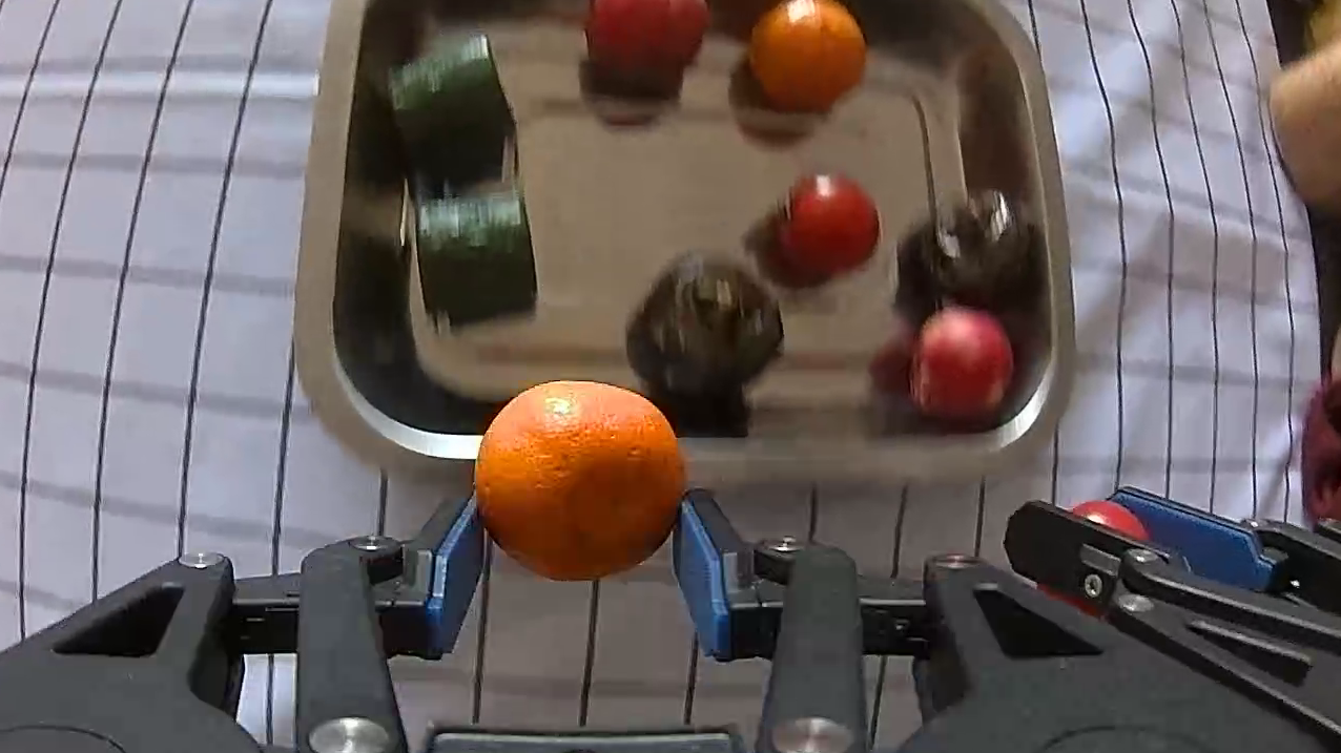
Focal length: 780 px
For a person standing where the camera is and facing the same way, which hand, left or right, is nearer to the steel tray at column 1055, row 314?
Right.
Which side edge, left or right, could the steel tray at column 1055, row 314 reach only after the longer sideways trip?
Left.
